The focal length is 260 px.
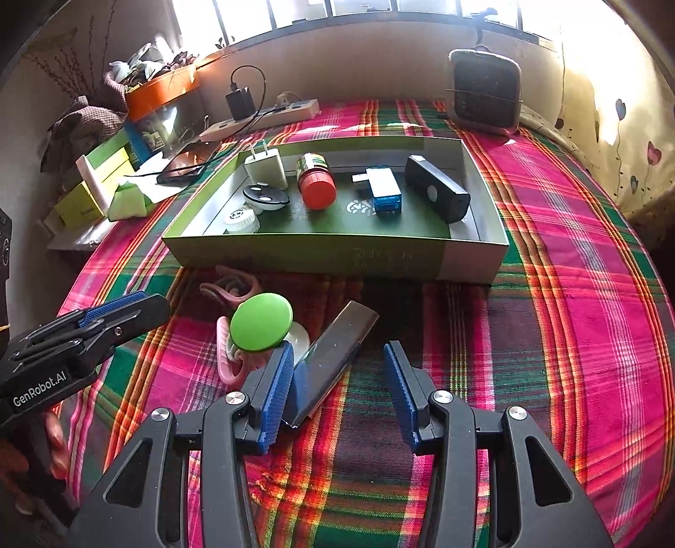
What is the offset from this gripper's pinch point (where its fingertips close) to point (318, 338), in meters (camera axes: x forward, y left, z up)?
(0.004, 0.010, 0.008)

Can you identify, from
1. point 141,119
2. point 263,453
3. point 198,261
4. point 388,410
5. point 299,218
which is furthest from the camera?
point 141,119

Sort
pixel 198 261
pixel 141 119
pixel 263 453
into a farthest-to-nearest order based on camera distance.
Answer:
pixel 141 119 → pixel 198 261 → pixel 263 453

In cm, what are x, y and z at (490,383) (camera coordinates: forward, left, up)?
(10.8, -7.9, -5.2)

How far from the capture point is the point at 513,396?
10.0 cm

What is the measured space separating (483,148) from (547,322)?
25.2 cm

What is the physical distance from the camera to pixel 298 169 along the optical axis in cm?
21.0

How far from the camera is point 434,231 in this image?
0.580 feet

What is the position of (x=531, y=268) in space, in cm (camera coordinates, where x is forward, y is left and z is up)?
(14.4, -13.7, 1.0)

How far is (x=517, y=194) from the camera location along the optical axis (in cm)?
19.6

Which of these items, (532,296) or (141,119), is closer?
(532,296)

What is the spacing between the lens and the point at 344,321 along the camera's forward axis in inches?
5.37

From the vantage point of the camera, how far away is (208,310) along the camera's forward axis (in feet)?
0.55

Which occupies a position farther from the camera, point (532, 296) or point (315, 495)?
point (532, 296)

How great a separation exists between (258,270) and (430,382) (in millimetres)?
135

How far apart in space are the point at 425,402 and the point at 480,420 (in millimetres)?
21

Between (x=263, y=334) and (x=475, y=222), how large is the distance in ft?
0.55

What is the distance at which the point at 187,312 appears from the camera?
0.553 ft

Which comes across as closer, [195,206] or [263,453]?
[263,453]

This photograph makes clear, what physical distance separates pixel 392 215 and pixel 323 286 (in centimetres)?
8.1

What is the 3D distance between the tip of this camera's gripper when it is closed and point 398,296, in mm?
50

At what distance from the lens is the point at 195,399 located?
126 millimetres

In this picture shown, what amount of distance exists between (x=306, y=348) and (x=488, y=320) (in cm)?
10.4

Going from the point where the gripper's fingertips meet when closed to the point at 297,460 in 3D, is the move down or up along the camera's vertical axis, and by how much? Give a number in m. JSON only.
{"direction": "down", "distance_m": 0.048}

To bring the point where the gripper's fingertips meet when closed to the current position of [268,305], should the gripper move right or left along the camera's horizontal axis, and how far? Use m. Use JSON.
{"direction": "left", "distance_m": 0.034}

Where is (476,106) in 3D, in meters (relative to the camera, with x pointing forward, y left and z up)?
(0.270, -0.204, 0.256)

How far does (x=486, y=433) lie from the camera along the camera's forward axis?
2.42 inches
